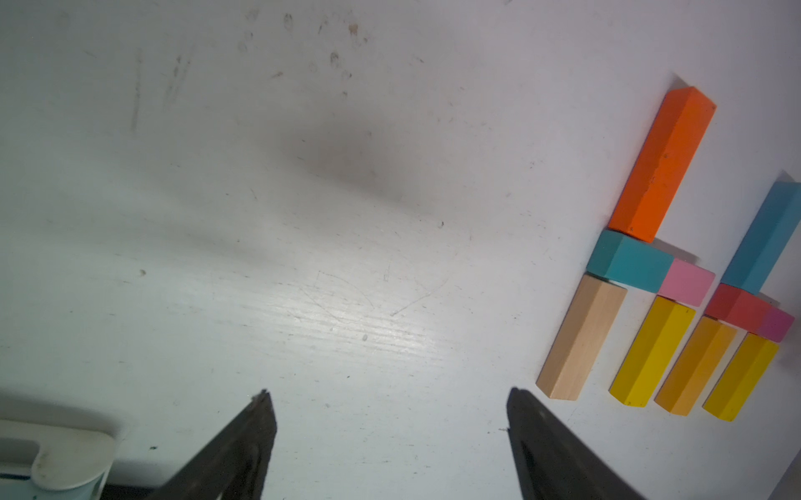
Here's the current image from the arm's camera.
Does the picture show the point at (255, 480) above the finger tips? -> no
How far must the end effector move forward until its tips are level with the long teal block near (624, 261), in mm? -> 100 millimetres
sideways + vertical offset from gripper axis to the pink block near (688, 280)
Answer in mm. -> 224 millimetres right / 30 millimetres down
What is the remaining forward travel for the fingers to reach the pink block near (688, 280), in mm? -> 118 millimetres
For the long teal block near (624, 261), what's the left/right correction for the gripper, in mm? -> 152 millimetres right
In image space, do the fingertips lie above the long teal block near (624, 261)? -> no
